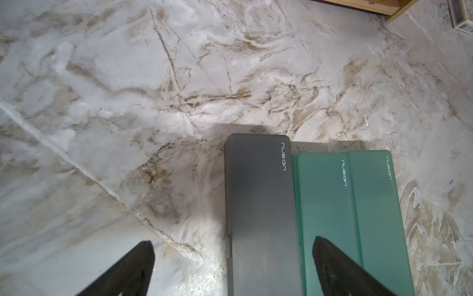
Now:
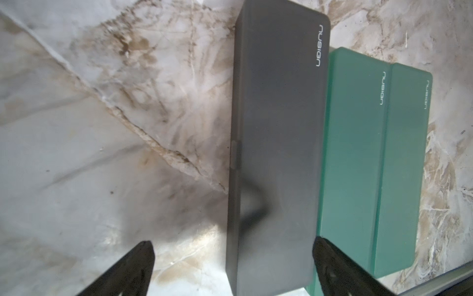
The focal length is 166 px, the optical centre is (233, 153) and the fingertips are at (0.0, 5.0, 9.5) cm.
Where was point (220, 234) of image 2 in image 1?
out of view
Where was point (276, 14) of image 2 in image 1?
[248, 145]
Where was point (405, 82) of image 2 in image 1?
[364, 163]
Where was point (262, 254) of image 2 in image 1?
out of view
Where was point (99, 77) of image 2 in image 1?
[136, 200]
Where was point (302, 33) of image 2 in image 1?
[269, 151]
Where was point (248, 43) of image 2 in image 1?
[230, 168]
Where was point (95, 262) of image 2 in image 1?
out of view
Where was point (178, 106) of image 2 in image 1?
[186, 209]
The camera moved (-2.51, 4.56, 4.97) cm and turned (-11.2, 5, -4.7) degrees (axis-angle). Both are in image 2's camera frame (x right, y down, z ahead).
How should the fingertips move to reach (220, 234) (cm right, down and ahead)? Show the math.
Same point in image 1: out of view, so can't triangulate
Depth ≈ 13.2 cm
Right of the camera ≈ -1.1 cm
Down from the camera ≈ 6.0 cm
Offset = (right, down, depth) − fingertips = (-1.1, 6.0, 13.2) − (0.0, 5.0, 9.5) = (-1.1, 1.0, 3.7) cm
Is that point where the fingertips would close? no
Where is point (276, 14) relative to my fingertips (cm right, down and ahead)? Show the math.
Same point in image 1: (248, 145)
Lens distortion: small, but non-square pixels can throw off triangulation
Depth ≈ 10.7 cm
Right of the camera ≈ 2.8 cm
Down from the camera ≈ -8.4 cm
Offset = (right, down, depth) − fingertips = (2.8, -8.4, 10.7) − (0.0, 5.0, 9.5) = (2.8, -13.4, 1.2) cm
Is that point where the fingertips would close? no
